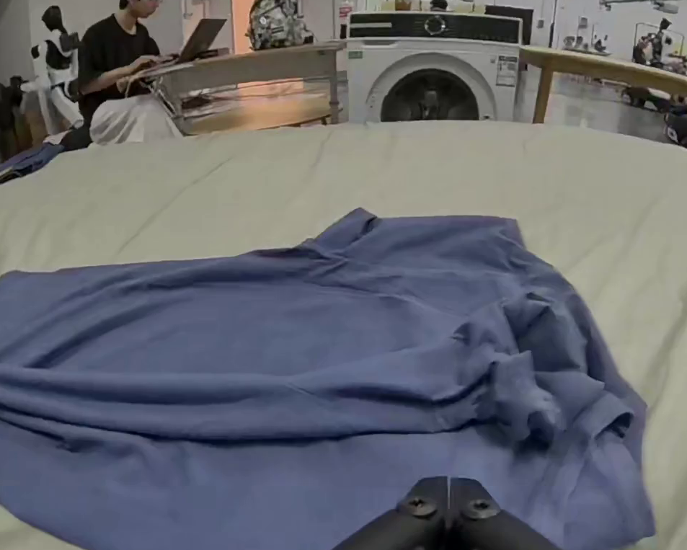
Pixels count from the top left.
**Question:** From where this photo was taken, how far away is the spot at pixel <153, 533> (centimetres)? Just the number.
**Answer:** 19.1

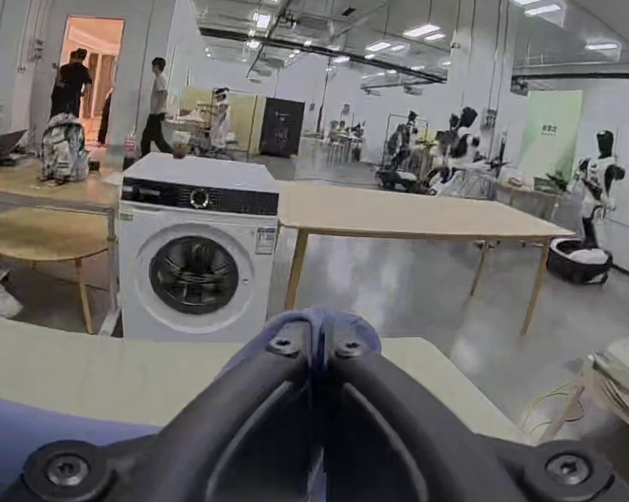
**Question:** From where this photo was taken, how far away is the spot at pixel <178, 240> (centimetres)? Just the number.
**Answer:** 125.6

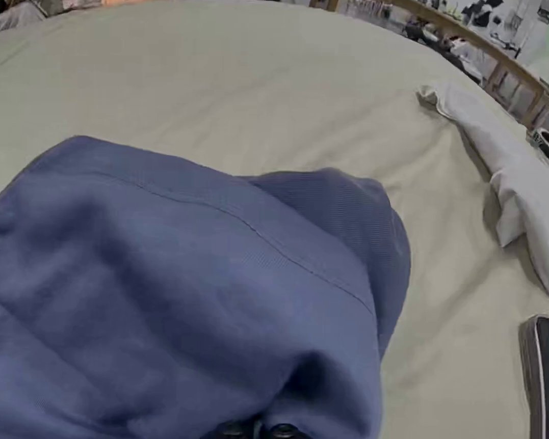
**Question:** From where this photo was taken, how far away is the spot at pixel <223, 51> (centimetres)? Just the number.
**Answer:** 31.8

